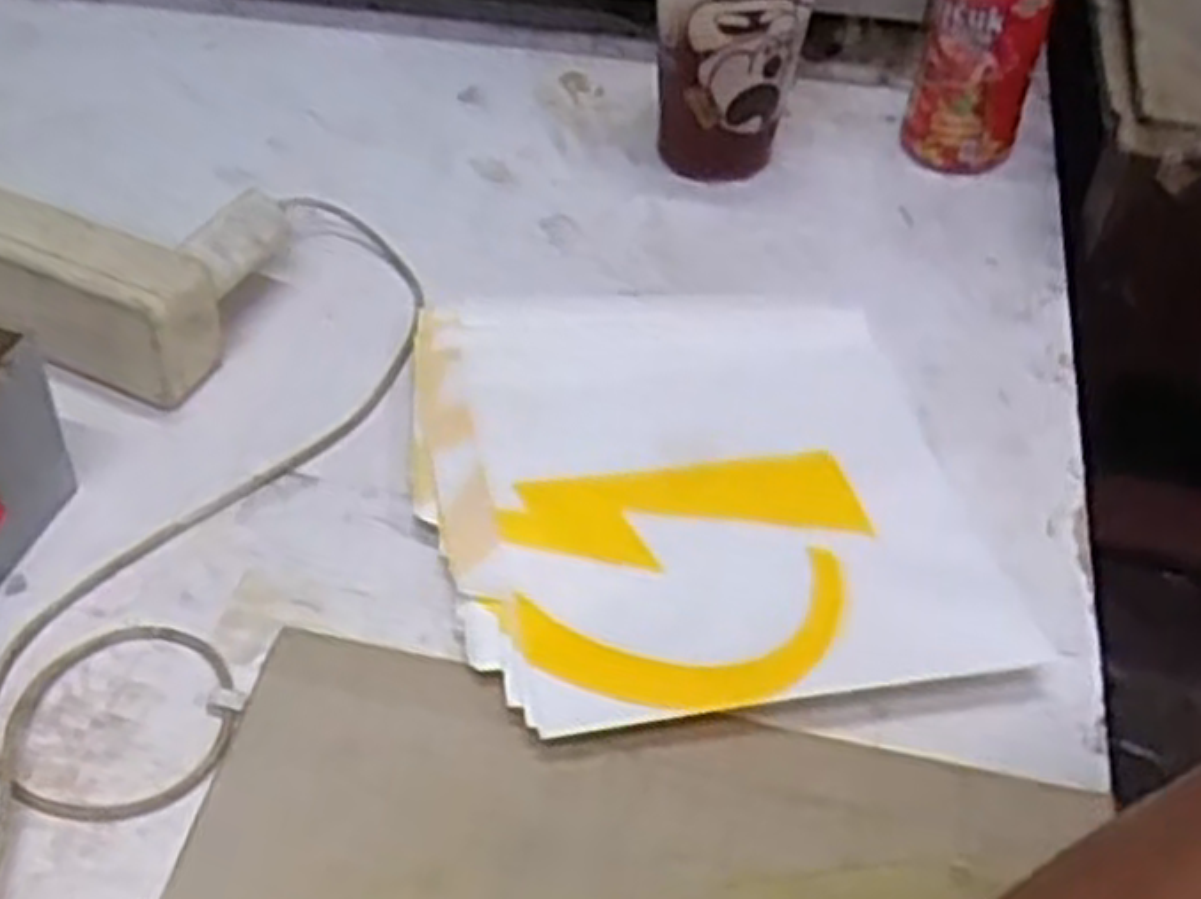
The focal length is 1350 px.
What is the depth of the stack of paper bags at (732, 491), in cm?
51.9
